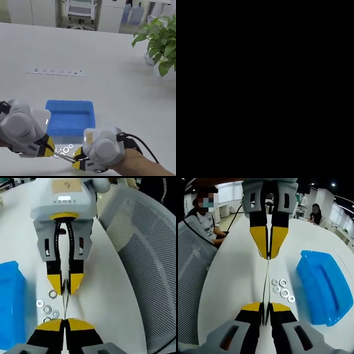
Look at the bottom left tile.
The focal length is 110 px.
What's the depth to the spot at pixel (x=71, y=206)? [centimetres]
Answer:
7.8 cm.
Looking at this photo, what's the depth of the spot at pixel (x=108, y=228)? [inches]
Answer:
14.1 in.
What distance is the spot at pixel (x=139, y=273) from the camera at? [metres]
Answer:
0.274 m.
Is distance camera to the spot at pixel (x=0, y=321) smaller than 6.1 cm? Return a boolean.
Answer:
False
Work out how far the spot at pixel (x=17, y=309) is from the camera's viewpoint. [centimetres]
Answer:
14.3 cm.
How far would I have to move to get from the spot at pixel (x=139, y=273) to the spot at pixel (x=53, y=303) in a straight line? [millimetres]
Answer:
235 mm.
